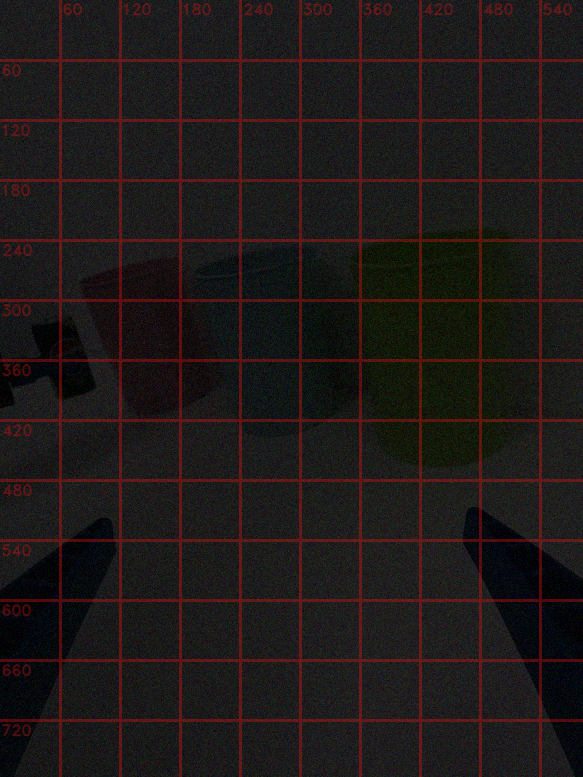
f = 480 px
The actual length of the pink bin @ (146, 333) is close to 10.7 inches.
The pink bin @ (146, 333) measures 5.8 inches across.
